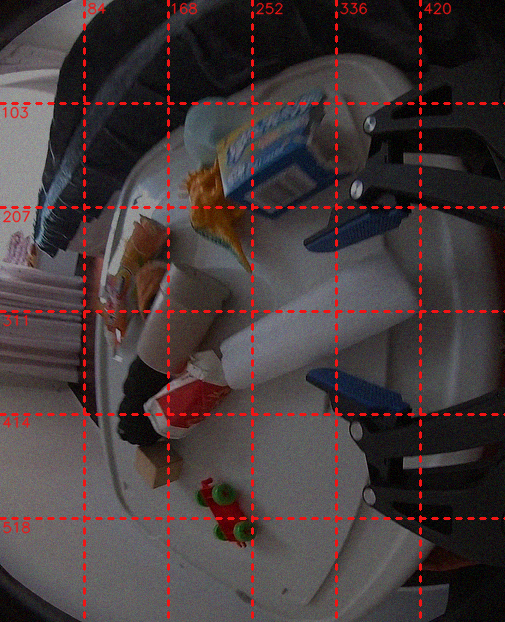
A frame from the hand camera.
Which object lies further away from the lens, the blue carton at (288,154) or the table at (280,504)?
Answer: the table
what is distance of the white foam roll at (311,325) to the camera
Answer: ~118 mm
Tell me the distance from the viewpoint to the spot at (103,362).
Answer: ~306 mm
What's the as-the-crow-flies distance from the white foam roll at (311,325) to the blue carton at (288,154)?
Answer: ~89 mm
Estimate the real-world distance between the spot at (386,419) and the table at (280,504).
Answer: ~128 mm
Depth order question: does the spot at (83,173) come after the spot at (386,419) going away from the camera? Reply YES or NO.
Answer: YES
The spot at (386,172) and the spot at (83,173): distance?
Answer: ~558 mm
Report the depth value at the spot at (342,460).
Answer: ~113 mm
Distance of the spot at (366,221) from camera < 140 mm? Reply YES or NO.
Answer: YES
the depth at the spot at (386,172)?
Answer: ~58 mm
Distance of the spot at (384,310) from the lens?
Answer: ~98 mm
